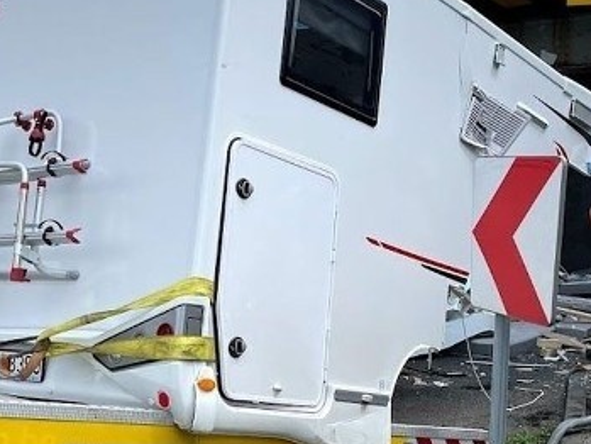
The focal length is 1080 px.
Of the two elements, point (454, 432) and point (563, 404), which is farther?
point (563, 404)

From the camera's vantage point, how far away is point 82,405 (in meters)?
4.18

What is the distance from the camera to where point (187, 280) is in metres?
4.27

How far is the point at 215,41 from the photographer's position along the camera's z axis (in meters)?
4.36

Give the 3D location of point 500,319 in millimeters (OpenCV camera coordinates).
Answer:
(826, 394, 4389)

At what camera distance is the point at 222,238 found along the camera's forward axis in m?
4.36

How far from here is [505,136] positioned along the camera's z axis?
668cm

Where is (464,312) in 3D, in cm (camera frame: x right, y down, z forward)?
(107, 57, 684)

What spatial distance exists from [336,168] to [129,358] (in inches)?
53.5

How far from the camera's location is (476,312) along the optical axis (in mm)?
7102

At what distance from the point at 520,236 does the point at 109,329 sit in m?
1.71

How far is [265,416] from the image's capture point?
464 cm

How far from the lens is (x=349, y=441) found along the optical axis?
17.2 feet

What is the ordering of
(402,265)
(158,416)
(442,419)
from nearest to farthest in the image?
(158,416), (402,265), (442,419)

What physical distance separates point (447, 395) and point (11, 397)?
161 inches

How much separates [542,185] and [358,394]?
1.58 meters

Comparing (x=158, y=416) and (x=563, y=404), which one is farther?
(x=563, y=404)

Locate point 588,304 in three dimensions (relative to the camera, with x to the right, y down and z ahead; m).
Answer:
(2.73, 0.77, 10.19)

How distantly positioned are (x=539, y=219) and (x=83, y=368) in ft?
6.49

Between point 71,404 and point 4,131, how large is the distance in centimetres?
156

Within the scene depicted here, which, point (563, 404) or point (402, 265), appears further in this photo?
point (563, 404)

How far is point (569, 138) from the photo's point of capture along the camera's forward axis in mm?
7809

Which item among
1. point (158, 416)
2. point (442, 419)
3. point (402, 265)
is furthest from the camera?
point (442, 419)
